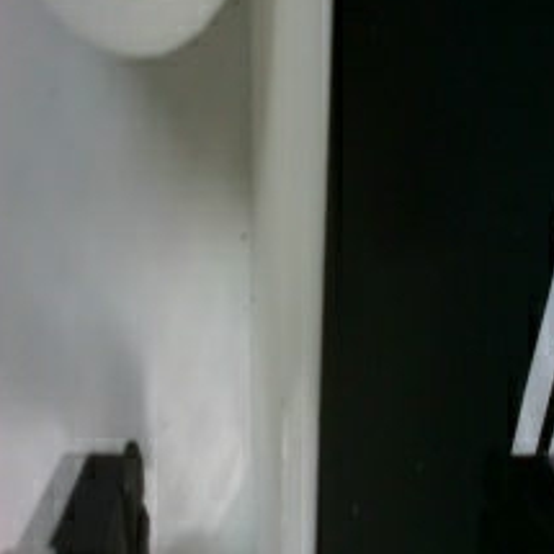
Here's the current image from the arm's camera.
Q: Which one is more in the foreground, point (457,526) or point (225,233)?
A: point (225,233)
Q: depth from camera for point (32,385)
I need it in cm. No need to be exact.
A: 8
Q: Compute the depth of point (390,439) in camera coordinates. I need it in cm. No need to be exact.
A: 11
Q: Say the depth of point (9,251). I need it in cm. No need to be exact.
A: 8
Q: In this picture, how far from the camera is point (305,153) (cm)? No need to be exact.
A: 9
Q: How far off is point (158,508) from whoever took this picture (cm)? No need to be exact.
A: 10
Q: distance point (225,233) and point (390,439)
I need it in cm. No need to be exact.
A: 5
